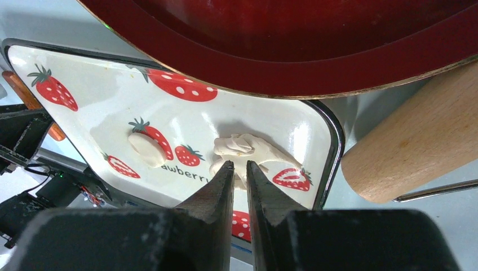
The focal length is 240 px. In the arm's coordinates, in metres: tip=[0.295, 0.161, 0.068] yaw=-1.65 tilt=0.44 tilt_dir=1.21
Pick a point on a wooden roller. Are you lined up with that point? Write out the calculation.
Wooden roller: pixel (422, 143)
Going straight down, the gripper lands at: (270, 113)
Gap right in the picture ~ 0.088 m
Gap up in the picture ~ 0.032 m (measured in the arm's xy plane; from this camera angle, the point appears below the landing spot)
Picture right, in the arm's axes = (cos(yaw), sin(yaw)) = (cos(-1.65), sin(-1.65)) = (-0.079, -0.997)
Picture up, in the arm's axes = (-sin(yaw), cos(yaw)) = (0.997, -0.079)
Move = gap right * picture right + gap up * picture up = 0.088 * (-0.079, -0.997) + 0.032 * (0.997, -0.079) = (0.025, -0.090) m
New position = tip + move = (0.295, 0.161) + (0.025, -0.090) = (0.320, 0.071) m
Distance to move = sqrt(0.025**2 + (-0.090)**2) = 0.093 m
Lined up (within 0.02 m)? 0.093 >= 0.02, so no
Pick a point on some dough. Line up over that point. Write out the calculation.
Dough: pixel (146, 148)
Going straight down, the gripper lands at: (270, 113)
Gap right in the picture ~ -0.146 m
Gap up in the picture ~ -0.096 m
Picture right, in the arm's axes = (cos(yaw), sin(yaw)) = (cos(-1.65), sin(-1.65)) = (-0.079, -0.997)
Picture up, in the arm's axes = (-sin(yaw), cos(yaw)) = (0.997, -0.079)
Move = gap right * picture right + gap up * picture up = -0.146 * (-0.079, -0.997) + (-0.096) * (0.997, -0.079) = (-0.084, 0.153) m
New position = tip + move = (0.295, 0.161) + (-0.084, 0.153) = (0.211, 0.314) m
Distance to move = sqrt((-0.084)**2 + 0.153**2) = 0.175 m
Lined up already (within 0.02 m)? 0.175 >= 0.02, so no
